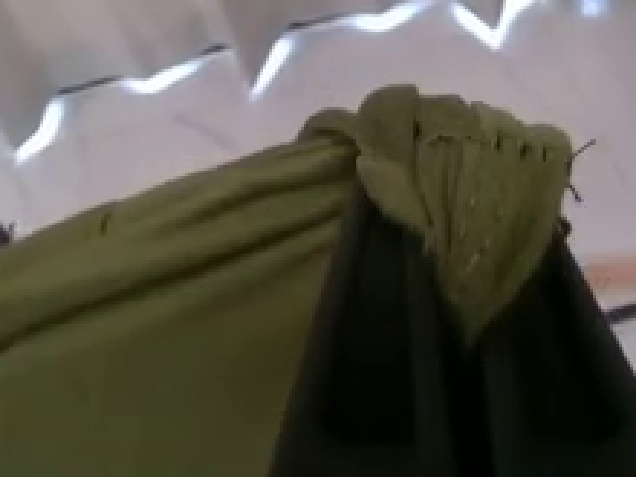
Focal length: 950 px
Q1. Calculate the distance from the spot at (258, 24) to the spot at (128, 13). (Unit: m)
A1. 0.21 metres

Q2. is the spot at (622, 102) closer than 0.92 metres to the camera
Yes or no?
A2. no

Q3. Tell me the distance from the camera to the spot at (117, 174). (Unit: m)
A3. 1.54 metres

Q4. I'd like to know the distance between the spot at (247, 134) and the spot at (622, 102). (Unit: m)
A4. 0.60 metres

